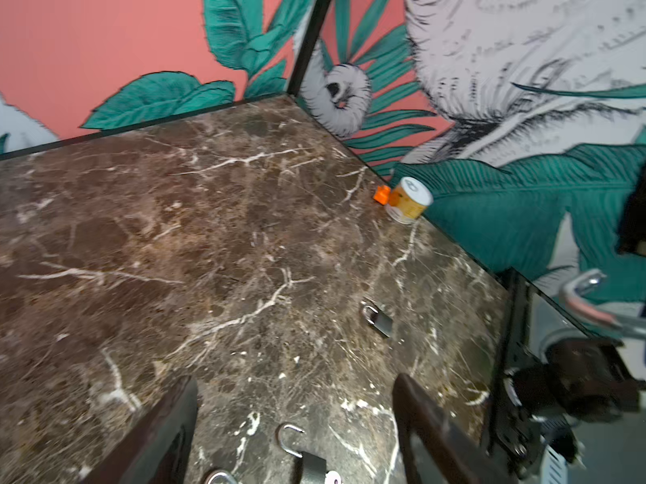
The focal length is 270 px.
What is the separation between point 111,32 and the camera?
36.0 centimetres

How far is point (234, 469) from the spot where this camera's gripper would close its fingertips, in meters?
0.25

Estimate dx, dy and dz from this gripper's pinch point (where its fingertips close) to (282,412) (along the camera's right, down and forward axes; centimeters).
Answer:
(-3.6, 13.7, 22.2)

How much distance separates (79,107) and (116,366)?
0.39m

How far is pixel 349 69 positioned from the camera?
69.7 cm

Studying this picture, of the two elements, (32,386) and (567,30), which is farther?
(567,30)

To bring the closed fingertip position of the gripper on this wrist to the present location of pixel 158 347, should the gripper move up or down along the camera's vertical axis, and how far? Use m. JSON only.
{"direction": "down", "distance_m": 0.064}

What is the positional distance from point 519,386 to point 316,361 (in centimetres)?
32.1

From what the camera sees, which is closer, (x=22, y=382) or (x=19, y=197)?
(x=22, y=382)

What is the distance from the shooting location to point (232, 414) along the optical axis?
293mm

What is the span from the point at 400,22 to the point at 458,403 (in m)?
0.69

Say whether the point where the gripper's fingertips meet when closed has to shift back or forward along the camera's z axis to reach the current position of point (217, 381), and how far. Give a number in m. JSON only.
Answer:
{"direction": "forward", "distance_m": 0.208}

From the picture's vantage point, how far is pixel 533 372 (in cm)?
44.3

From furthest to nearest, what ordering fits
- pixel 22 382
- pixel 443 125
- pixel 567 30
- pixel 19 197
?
pixel 443 125 > pixel 567 30 > pixel 19 197 > pixel 22 382

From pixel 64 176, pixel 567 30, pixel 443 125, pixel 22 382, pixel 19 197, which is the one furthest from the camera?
pixel 443 125

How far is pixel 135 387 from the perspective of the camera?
265mm

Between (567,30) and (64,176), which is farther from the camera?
(567,30)

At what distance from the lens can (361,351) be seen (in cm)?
40.7

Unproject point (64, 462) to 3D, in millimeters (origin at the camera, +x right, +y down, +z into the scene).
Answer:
(-224, 179, 216)

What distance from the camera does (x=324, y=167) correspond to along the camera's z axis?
2.034 feet

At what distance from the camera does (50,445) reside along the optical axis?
0.22m

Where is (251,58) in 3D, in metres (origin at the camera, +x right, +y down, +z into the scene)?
(-0.169, -0.401, 0.608)

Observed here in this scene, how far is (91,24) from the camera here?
33.6 centimetres

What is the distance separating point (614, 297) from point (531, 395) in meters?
0.37

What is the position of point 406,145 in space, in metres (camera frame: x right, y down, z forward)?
(0.207, -0.229, 0.710)

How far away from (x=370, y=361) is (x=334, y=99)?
638mm

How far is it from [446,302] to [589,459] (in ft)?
0.94
